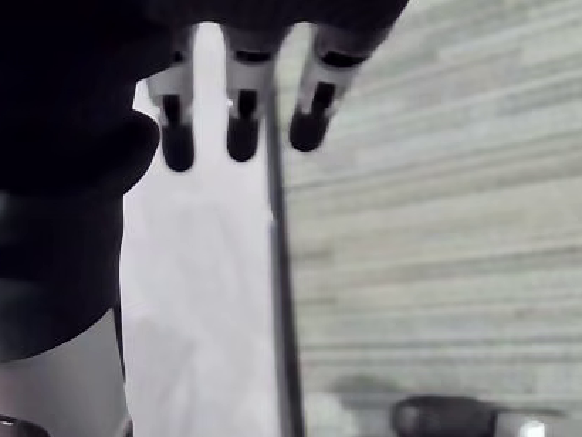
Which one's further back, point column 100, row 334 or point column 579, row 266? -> Point column 579, row 266.
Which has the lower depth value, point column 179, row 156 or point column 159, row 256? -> Point column 179, row 156.
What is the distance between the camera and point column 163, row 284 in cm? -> 36.9 cm.
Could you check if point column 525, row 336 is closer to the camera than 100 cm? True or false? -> True.
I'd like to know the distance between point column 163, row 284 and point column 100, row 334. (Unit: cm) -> 31.4 cm.
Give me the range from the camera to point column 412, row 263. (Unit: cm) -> 53.9 cm.
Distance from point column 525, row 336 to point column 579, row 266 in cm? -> 9.3 cm.
